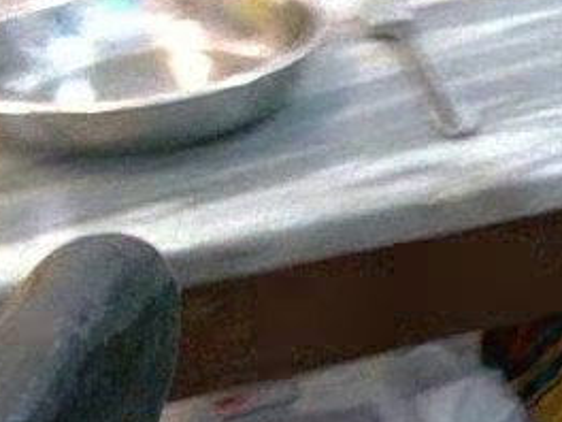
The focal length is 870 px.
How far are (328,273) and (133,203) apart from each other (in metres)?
0.074

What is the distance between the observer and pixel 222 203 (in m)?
0.311

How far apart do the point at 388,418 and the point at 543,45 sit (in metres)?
0.495

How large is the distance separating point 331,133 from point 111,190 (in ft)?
0.287

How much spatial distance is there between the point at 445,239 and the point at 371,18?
0.596 ft

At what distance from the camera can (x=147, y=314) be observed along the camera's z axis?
9.1cm

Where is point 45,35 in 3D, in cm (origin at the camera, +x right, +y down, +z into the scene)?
(-10.5, -7.9, 41.3)

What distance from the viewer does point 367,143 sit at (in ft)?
1.114

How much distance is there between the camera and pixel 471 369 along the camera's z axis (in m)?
0.857

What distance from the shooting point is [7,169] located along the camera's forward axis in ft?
1.144

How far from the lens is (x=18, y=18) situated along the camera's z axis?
410 mm

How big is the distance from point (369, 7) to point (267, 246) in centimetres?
22.3

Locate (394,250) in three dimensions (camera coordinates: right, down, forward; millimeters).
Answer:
(43, 15, 321)

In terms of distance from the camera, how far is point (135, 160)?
0.344 m

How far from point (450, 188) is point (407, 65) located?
114 millimetres

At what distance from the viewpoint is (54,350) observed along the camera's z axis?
2.94 inches

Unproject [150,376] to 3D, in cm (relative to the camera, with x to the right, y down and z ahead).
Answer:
(-1.3, 1.7, 9.3)

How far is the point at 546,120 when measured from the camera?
341 mm
